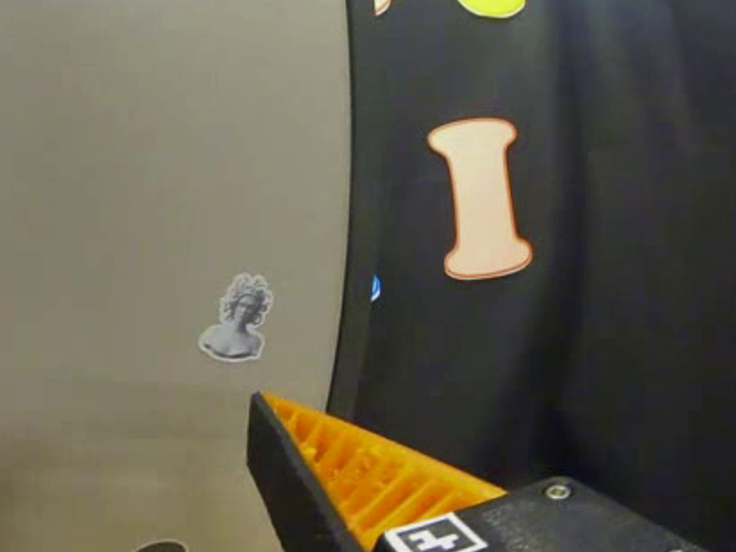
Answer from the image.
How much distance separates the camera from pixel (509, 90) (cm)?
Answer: 101.5 cm
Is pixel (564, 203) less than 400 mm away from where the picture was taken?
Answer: no
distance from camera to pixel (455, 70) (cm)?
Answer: 99.7 cm
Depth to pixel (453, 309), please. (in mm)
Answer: 959 mm
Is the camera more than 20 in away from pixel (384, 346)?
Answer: yes
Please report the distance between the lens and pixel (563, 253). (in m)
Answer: 1.009 m
